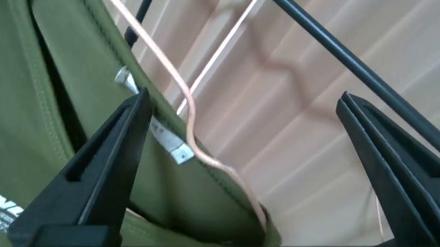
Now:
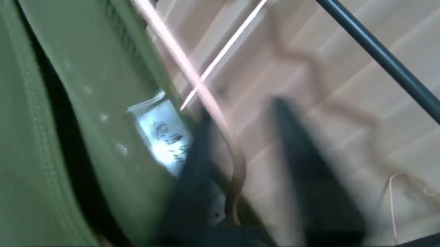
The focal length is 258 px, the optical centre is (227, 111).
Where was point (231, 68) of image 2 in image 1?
[217, 79]
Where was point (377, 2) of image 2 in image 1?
[348, 13]
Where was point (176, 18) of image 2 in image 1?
[163, 34]
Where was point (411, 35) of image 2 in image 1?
[381, 42]
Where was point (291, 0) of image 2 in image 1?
[267, 14]
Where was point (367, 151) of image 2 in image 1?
[351, 153]
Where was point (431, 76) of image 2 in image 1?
[403, 80]
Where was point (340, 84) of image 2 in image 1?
[320, 91]
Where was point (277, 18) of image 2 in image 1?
[258, 31]
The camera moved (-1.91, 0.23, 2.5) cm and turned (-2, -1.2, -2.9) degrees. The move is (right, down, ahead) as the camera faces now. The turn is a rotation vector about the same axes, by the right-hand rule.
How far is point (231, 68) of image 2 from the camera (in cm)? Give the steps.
In image 1: (217, 79)
Lens distortion: small
Without the rotation = (217, 79) rotated by (2, 1.2, 2.9) degrees = (224, 70)
Shift in x = 224 - 231 = -7 px, too small to triangulate
Estimated depth ~ 74.9 cm
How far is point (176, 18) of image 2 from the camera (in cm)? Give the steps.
In image 1: (163, 34)
Lens distortion: small
Without the rotation = (163, 34) rotated by (2, 1.2, 2.9) degrees = (172, 21)
Shift in x = 172 - 176 = -4 px, too small to triangulate
Estimated depth ~ 77.6 cm
